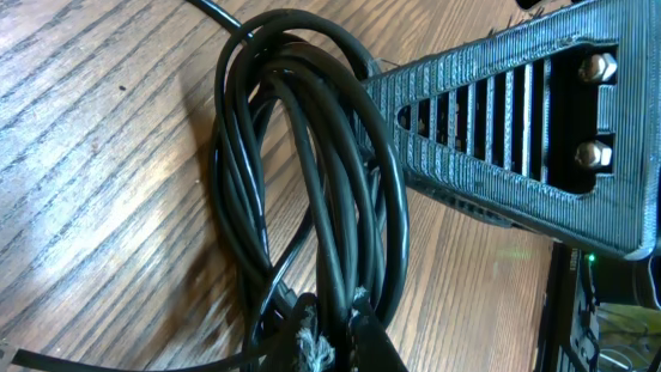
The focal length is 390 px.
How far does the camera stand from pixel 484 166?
3.81 inches

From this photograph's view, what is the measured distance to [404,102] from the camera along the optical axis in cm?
10.0

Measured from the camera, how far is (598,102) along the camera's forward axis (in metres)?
0.091

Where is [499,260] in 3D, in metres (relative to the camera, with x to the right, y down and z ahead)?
(0.147, 0.064, 0.335)

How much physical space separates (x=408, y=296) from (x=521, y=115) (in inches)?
6.65

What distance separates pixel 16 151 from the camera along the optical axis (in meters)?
0.118

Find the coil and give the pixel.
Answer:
[317,177]

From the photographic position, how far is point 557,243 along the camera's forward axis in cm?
42.4

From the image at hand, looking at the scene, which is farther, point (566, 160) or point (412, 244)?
point (412, 244)

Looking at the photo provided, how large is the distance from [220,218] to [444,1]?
26.8 centimetres

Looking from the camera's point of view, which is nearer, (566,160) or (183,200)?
(566,160)

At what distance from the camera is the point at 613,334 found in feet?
4.221

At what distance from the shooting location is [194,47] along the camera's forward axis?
0.529ft

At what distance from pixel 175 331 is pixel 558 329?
368 millimetres

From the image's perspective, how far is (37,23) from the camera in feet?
0.411

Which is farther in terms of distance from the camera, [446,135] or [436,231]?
[436,231]

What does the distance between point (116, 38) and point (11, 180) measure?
0.195 feet

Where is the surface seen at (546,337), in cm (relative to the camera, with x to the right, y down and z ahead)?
(21.0, 14.8, 37.3)
